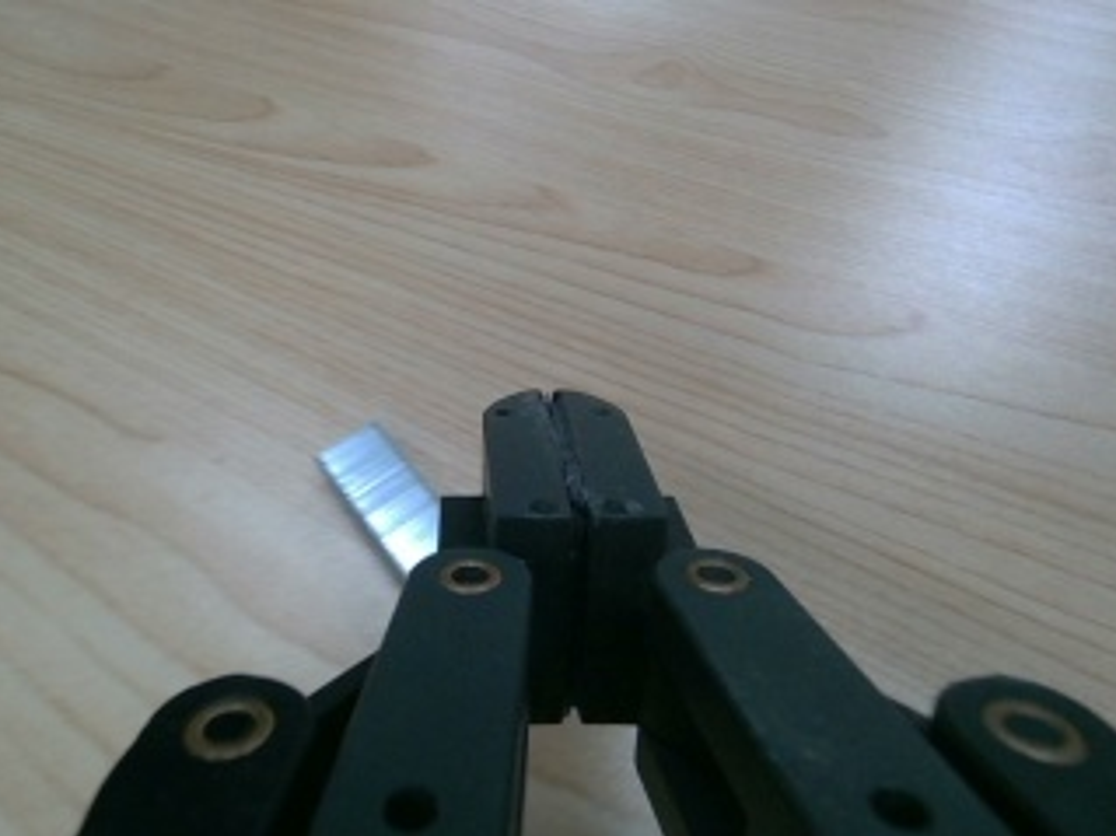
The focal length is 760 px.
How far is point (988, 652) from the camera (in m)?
0.114
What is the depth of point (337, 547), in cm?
13.1
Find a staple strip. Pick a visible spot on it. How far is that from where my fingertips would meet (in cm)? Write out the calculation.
Where the fingertips would meet: pixel (548, 463), depth: about 11.2 cm
Staple strip: pixel (383, 494), depth: about 13.4 cm
Forward = object depth - fingertip depth = 13.4 - 11.2 = 2.2 cm
Right of the fingertips: about -2.7 cm
Down from the fingertips: about 0.7 cm
Straight-line distance = sqrt(forward^2 + right^2 + down^2) = sqrt(2.2^2 + (-2.7)^2 + 0.7^2) = 3.6 cm
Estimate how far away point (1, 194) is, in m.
0.192
